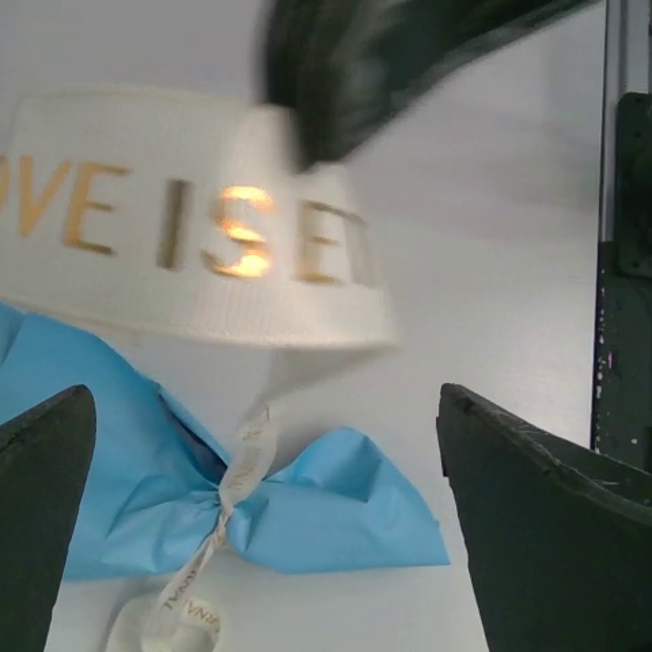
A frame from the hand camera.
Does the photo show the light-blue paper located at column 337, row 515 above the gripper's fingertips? Nope.
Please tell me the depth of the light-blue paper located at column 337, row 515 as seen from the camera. I'd say 0.439 m.
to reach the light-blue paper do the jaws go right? Yep
